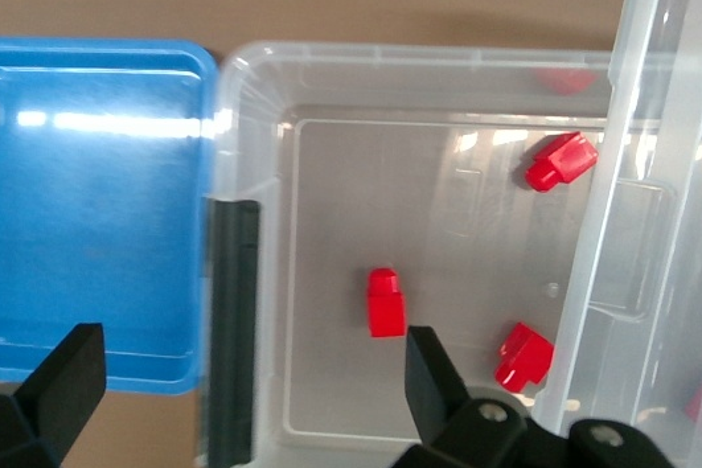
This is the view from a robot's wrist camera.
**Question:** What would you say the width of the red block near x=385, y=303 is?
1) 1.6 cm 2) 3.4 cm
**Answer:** 2

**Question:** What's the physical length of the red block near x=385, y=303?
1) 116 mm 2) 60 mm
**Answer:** 2

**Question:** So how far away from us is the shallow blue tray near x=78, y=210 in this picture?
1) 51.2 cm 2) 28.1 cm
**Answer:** 1

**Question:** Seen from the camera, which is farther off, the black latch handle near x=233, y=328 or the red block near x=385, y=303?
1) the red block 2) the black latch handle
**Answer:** 1

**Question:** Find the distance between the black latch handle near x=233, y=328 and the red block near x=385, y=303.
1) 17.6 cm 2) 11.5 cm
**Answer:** 1

